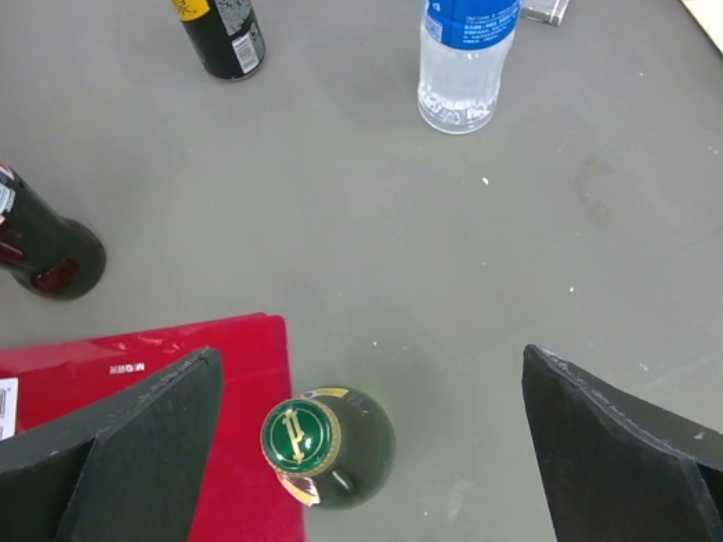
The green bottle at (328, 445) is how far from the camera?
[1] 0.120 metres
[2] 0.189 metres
[2]
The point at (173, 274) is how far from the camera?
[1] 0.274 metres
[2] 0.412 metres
[2]
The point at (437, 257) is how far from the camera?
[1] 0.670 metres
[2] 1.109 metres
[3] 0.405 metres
[3]
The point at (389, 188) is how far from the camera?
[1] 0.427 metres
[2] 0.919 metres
[1]
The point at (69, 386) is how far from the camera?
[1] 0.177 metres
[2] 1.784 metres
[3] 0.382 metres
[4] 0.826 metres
[3]
